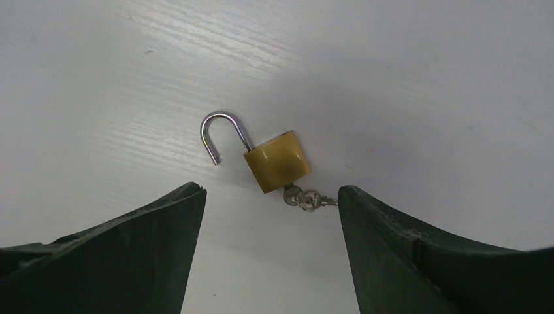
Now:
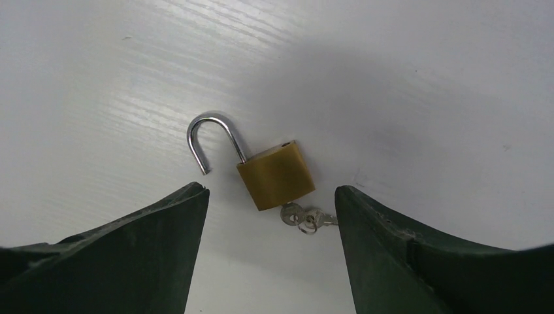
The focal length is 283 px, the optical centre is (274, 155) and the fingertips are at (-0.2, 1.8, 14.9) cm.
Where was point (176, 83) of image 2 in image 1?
[189, 87]
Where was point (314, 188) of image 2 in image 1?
[311, 171]
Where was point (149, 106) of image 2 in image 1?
[163, 107]
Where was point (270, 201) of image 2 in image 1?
[273, 184]
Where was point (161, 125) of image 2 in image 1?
[174, 126]
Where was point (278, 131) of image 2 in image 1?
[278, 125]
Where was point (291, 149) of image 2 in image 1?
[289, 138]
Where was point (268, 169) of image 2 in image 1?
[270, 156]
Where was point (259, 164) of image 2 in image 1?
[263, 151]
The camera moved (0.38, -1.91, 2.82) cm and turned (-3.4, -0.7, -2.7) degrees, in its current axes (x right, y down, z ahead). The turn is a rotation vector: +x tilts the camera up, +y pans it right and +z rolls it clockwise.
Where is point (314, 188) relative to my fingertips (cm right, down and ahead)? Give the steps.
Same point in image 1: (311, 171)
Lens distortion: small
With the camera's turn undone = (311, 171) rotated by (3.4, 0.7, 2.7) degrees = (314, 156)
Disparity in y = 156 − 188 = -32 px
Pixels from centre = 156 − 155 = 1 px
Depth = (focal length × move down − pixels from centre × move ahead) / disparity = (283 × (-1.91) − 1 × 2.82) / (-32) = (-540.53 − 2.82) / (-32) = -543.35 / (-32) = 17.0 cm
Right of the camera = (x − centre x) × depth / focal length = (314 − 274) × 17.0 / 283 = 2.4 cm
Down from the camera = (y − centre y) × depth / focal length = (188 − 155) × 17.0 / 283 = 2.0 cm
From the fingertips = (right, down, depth) − fingertips = (2.4, 2.0, 17.0) − (-0.2, 1.8, 14.9) = (2.6, 0.2, 2.1) cm
Would the fingertips close on that exact spot? maybe
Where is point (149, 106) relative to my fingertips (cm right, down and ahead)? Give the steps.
Same point in image 1: (163, 107)
Lens distortion: small
With the camera's turn undone = (163, 107) rotated by (3.4, 0.7, 2.7) degrees = (168, 85)
Disparity in y = 85 − 106 = -21 px
Pixels from centre = 85 − 155 = -70 px
Depth = (focal length × move down − pixels from centre × move ahead) / disparity = (283 × (-1.91) − (-70) × 2.82) / (-21) = (-540.53 − (-197.4)) / (-21) = -343.13 / (-21) = 16.3 cm
Right of the camera = (x − centre x) × depth / focal length = (149 − 274) × 16.3 / 283 = -7.2 cm
Down from the camera = (y − centre y) × depth / focal length = (106 − 155) × 16.3 / 283 = -2.8 cm
From the fingertips = (right, down, depth) − fingertips = (-7.2, -2.8, 16.3) − (-0.2, 1.8, 14.9) = (-7.0, -4.6, 1.4) cm
Would the fingertips close on that exact spot? no
